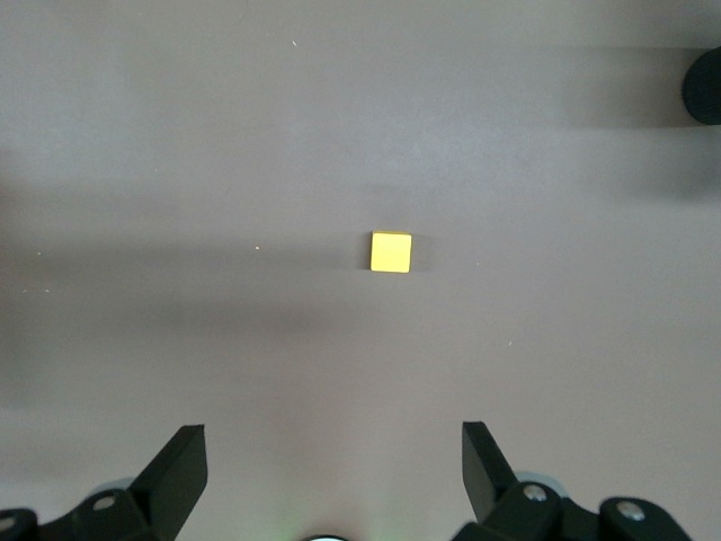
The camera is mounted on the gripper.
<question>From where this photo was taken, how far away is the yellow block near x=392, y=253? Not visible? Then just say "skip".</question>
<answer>Around 22.2 inches.</answer>
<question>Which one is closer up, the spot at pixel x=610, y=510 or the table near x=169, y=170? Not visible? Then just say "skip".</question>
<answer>The spot at pixel x=610, y=510 is closest.</answer>
